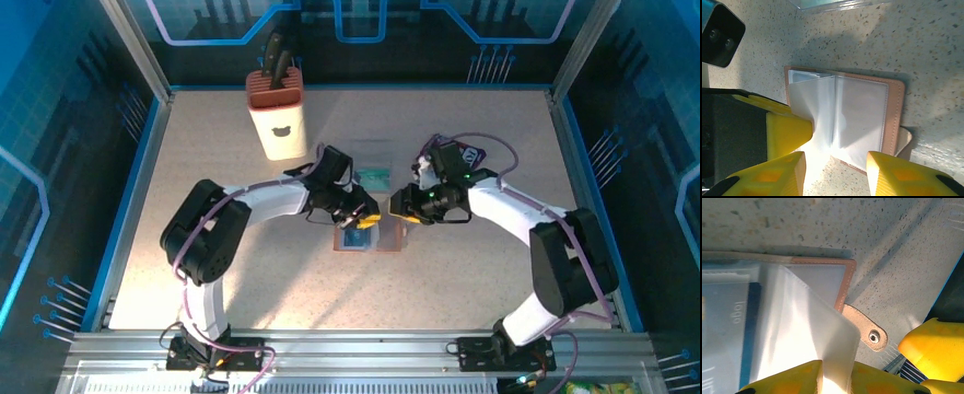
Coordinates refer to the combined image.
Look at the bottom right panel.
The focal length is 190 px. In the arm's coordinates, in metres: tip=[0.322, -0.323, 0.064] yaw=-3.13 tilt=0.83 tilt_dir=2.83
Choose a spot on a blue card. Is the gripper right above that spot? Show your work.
Blue card: at (712, 344)
Going straight down, the gripper lands at: (777, 318)
Offset right in the picture ≈ -0.037 m
Offset up in the picture ≈ 0.020 m, ignoring height (the point only appears below the landing spot because of the viewpoint)
Picture right, in the arm's axes = (cos(yaw), sin(yaw)) = (cos(-3.13), sin(-3.13)) = (-1.000, -0.012)
Picture up, in the arm's axes = (-sin(yaw), cos(yaw)) = (0.012, -1.000)
Move = offset right × picture right + offset up × picture up = -0.037 × (-1.000, -0.012) + 0.020 × (0.012, -1.000) = (0.037, -0.020) m
Target = tip + move = (0.322, -0.323) + (0.037, -0.020) = (0.359, -0.343) m
Length of the move = √(0.037² + (-0.020)²) = 0.042 m
Lined up (within 0.02 m)? 0.042 ≥ 0.02, so no
